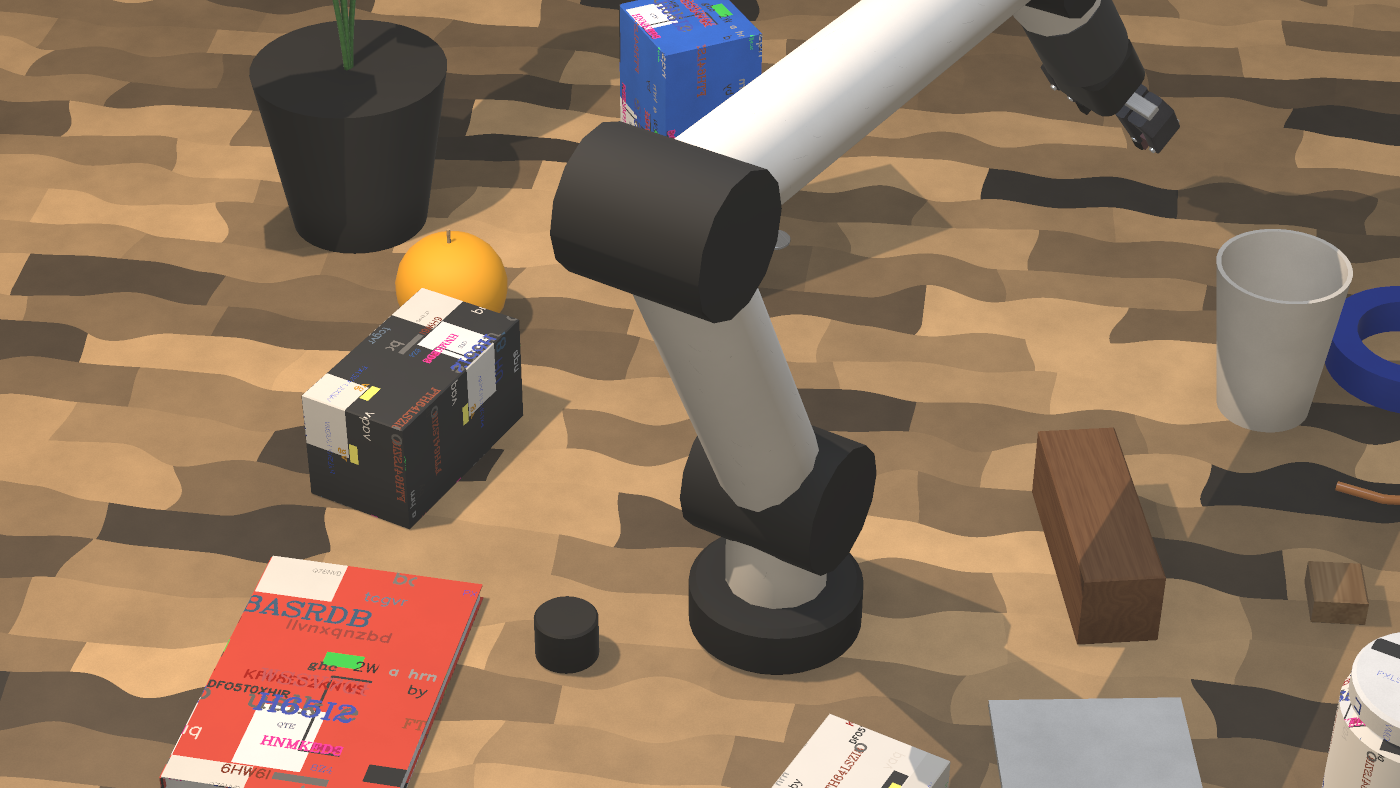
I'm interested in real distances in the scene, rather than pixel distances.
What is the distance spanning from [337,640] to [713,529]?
0.743 feet

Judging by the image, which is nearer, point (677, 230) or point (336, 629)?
point (677, 230)

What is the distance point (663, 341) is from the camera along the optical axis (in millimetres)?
1369

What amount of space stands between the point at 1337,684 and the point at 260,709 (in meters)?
0.61

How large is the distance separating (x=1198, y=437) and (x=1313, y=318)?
0.11 meters

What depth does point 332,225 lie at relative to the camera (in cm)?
189.3

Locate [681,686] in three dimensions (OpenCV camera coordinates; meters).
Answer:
(-0.010, 0.165, 1.558)

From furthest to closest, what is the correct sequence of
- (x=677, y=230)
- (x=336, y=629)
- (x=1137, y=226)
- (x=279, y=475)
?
1. (x=1137, y=226)
2. (x=279, y=475)
3. (x=336, y=629)
4. (x=677, y=230)

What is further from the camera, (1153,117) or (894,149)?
(894,149)

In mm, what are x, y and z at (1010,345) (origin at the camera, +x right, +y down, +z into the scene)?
(206, -32, 1826)

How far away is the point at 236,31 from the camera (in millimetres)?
2161

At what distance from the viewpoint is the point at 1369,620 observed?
1606 millimetres

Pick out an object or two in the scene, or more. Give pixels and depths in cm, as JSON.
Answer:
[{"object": "cup", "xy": [1273, 333], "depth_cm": 169.5}]

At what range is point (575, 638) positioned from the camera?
1.55m

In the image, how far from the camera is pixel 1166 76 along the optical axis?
2111 mm

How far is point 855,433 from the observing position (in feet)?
5.74

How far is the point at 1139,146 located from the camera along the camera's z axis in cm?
183.2

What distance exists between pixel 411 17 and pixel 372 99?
0.35m
